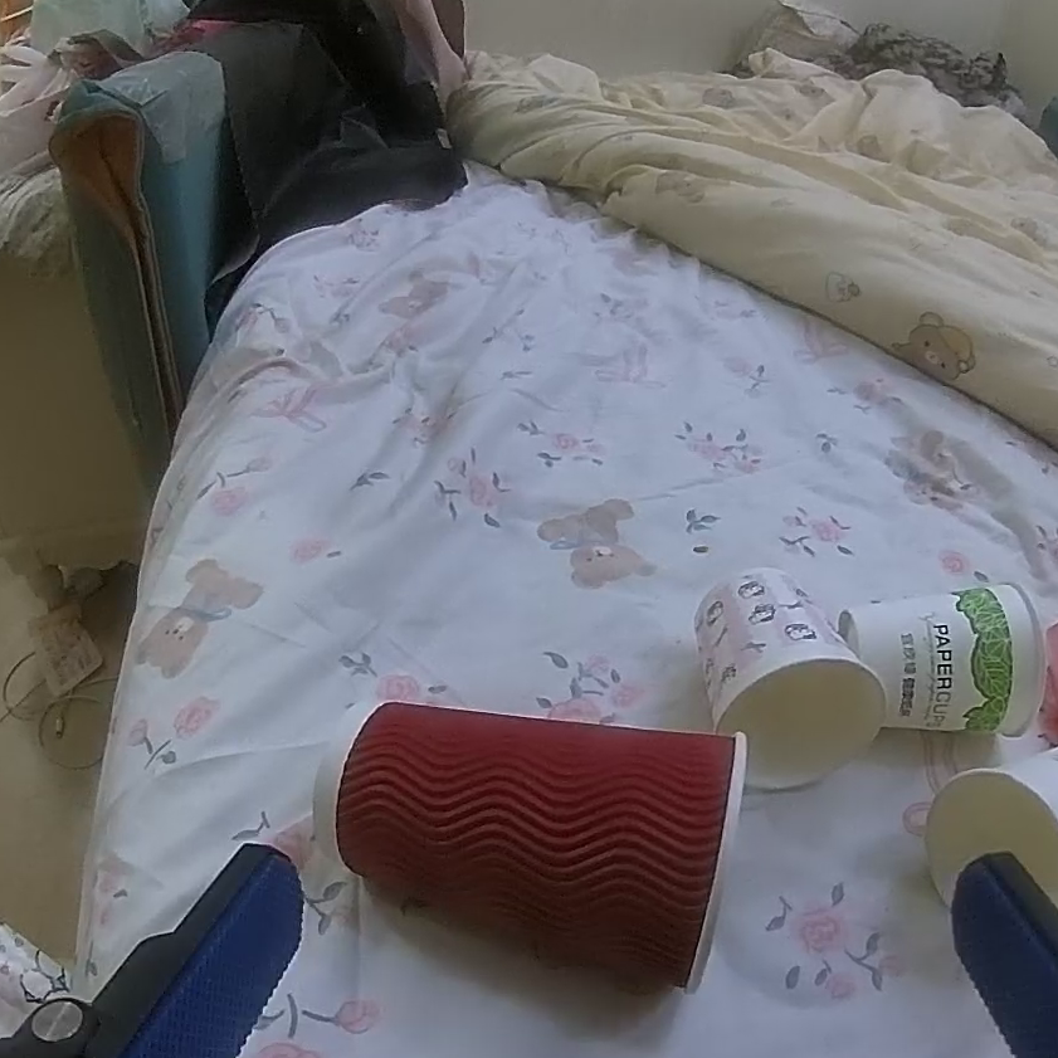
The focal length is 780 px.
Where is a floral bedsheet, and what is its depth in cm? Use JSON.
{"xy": [483, 437], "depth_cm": 43.3}
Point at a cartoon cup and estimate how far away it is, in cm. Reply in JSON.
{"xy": [784, 686], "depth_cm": 27.8}
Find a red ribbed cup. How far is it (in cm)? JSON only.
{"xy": [581, 846], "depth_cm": 21.2}
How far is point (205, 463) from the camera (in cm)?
37.6
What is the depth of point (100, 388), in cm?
62.1
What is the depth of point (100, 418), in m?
0.651
